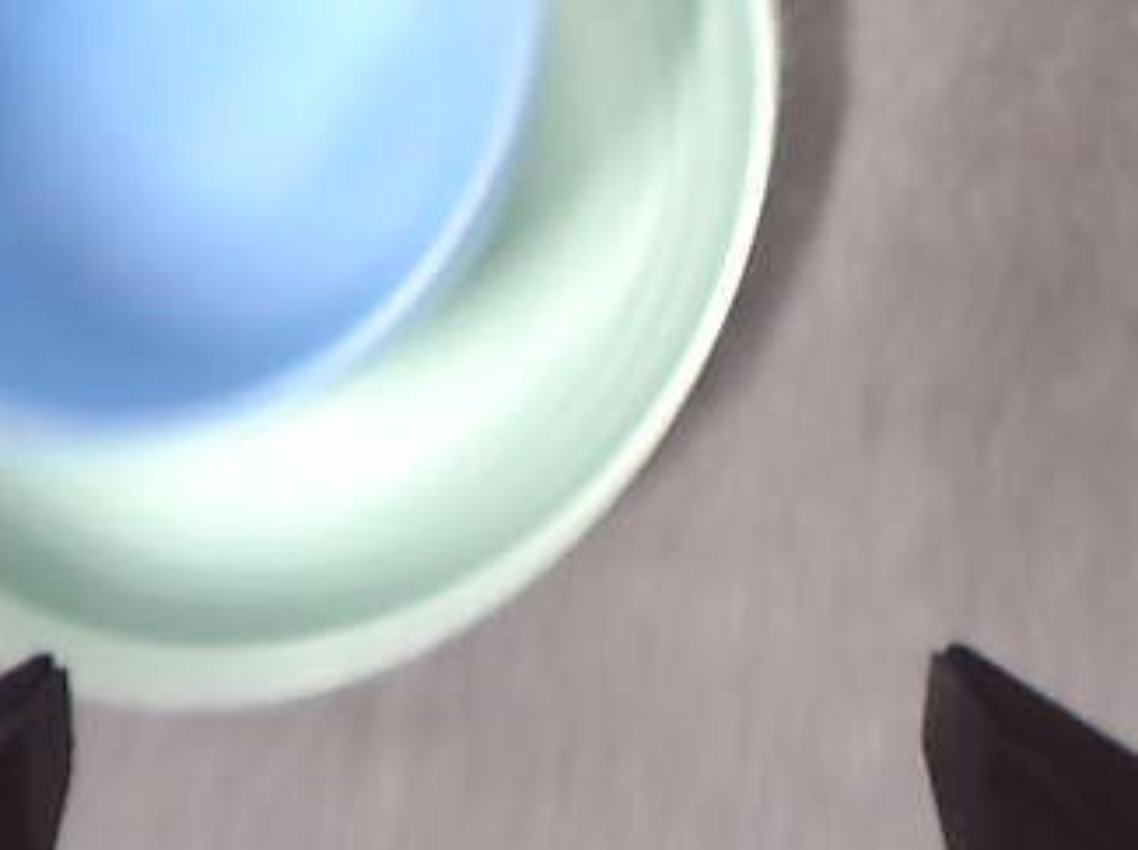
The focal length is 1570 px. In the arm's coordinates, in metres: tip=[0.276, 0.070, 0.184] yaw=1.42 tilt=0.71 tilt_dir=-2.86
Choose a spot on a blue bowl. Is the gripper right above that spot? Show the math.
Blue bowl: at (159, 15)
Where the gripper would land: (797, 729)
Offset right in the image ≈ -0.125 m
Offset up in the image ≈ 0.143 m
Image right, in the arm's axes = (cos(yaw), sin(yaw)) = (cos(1.42), sin(1.42)) = (0.150, 0.989)
Image up, in the arm's axes = (-sin(yaw), cos(yaw)) = (-0.989, 0.150)
Move = offset right × image right + offset up × image up = -0.125 × (0.150, 0.989) + 0.143 × (-0.989, 0.150) = (-0.160, -0.102) m
New position = tip + move = (0.276, 0.070) + (-0.160, -0.102) = (0.116, -0.032) m
Length of the move = √((-0.160)² + (-0.102)²) = 0.190 m
Lined up (within 0.02 m)? 0.190 ≥ 0.02, so no
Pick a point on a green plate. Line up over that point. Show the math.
Green plate: at (274, 554)
Where the gripper would land: (797, 729)
Offset right in the image ≈ -0.094 m
Offset up in the image ≈ 0.030 m
Image right, in the arm's axes = (cos(yaw), sin(yaw)) = (cos(1.42), sin(1.42)) = (0.150, 0.989)
Image up, in the arm's axes = (-sin(yaw), cos(yaw)) = (-0.989, 0.150)
Move = offset right × image right + offset up × image up = -0.094 × (0.150, 0.989) + 0.030 × (-0.989, 0.150) = (-0.044, -0.088) m
New position = tip + move = (0.276, 0.070) + (-0.044, -0.088) = (0.232, -0.018) m
Length of the move = √((-0.044)² + (-0.088)²) = 0.098 m
Already lined up (within 0.02 m)? 0.098 ≥ 0.02, so no
